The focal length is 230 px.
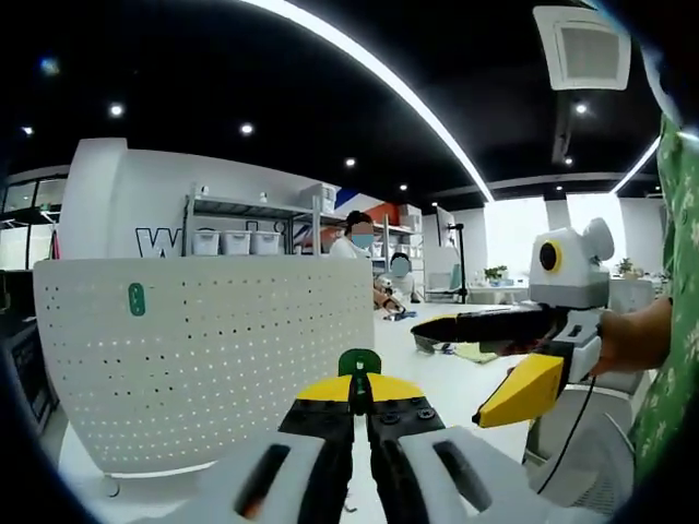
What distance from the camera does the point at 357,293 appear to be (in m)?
0.53

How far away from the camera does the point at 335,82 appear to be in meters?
1.88

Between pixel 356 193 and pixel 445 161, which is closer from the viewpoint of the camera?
pixel 445 161

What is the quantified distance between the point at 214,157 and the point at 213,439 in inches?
121.71

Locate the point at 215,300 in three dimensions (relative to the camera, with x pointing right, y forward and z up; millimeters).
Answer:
(-209, 299, -50)

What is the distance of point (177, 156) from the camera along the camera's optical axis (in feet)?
6.29

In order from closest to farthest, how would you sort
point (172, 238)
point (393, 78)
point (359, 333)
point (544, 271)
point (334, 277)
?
point (544, 271) < point (334, 277) < point (359, 333) < point (393, 78) < point (172, 238)

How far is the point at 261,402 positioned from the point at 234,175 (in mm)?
2996

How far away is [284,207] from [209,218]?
0.94 m

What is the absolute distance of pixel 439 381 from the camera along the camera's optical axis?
60.2 cm

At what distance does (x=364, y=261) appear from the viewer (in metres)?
0.55

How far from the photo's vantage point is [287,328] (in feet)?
1.29

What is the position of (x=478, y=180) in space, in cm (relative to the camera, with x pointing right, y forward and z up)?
(222.4, 352.5, 156.1)

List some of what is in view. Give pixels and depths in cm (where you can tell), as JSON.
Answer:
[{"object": "green patterned sleeve", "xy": [684, 328]}, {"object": "green hook assembly", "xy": [358, 364], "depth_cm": 11.9}, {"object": "white perforated mounting plate", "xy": [208, 371], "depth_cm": 27.7}, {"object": "masked person", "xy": [356, 239], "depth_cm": 183.4}]

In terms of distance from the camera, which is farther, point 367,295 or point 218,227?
point 218,227

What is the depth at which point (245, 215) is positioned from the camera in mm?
2574

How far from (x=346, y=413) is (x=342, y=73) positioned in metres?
2.66

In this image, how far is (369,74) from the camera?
5.861 feet
